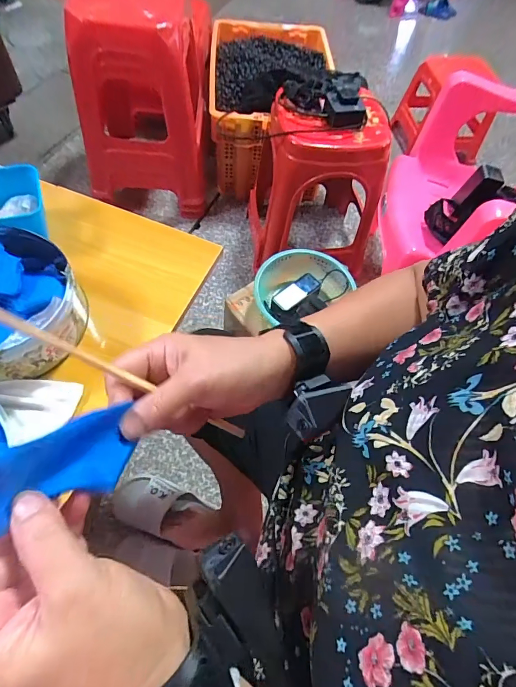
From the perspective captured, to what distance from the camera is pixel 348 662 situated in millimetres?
186

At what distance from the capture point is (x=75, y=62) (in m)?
0.894

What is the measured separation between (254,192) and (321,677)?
116.7cm

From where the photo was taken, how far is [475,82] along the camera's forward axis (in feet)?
2.841

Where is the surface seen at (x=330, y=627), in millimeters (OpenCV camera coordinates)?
(38, 148, 204)

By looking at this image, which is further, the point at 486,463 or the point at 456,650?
the point at 486,463

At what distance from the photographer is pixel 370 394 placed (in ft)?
0.891

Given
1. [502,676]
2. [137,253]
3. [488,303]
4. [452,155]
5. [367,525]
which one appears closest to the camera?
[502,676]

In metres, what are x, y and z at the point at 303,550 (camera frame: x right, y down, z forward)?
(0.036, 0.159, 0.299)

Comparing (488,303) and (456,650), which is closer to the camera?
(456,650)

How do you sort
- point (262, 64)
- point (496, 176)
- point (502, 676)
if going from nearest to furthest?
point (502, 676) → point (496, 176) → point (262, 64)

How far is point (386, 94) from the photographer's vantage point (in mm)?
1640

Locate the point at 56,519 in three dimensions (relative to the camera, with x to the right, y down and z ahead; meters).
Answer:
(-0.100, 0.088, 0.195)

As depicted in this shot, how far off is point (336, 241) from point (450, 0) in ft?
5.893

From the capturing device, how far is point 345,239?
126.4cm

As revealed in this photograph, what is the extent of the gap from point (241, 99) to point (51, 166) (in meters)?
0.700

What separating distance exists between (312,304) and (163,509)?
1.780 feet

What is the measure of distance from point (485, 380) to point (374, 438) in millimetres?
73

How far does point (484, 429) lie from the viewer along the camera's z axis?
0.679 feet

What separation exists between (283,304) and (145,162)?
596mm

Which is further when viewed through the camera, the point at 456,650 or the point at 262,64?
the point at 262,64

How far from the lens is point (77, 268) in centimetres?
54.4

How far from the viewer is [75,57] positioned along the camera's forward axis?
0.885 meters
